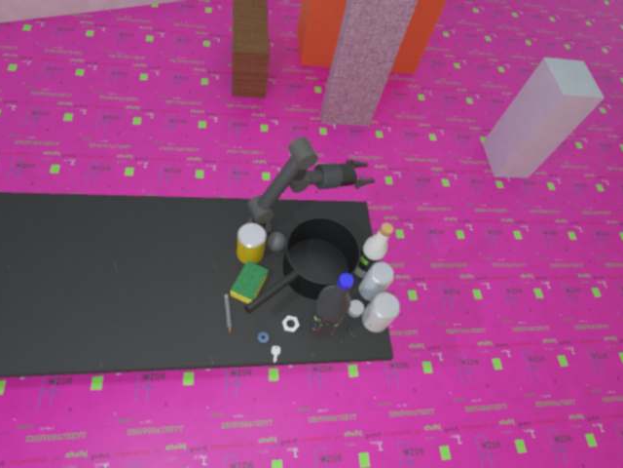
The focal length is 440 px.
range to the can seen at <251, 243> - 45 in.
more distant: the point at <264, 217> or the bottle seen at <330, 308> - The point at <264, 217>.
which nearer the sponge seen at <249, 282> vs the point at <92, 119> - The sponge seen at <249, 282>.
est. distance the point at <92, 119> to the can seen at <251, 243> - 62 in.
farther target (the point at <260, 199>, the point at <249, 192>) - The point at <249, 192>.
